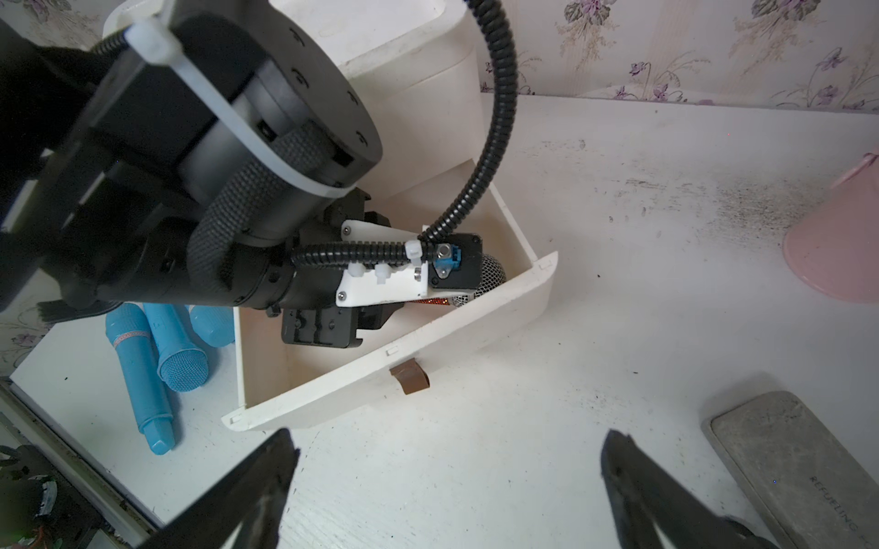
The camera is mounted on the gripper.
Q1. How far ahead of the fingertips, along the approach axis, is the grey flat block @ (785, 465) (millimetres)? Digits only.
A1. 85

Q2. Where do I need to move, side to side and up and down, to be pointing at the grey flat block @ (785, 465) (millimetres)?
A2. 256 to the right, then 135 down

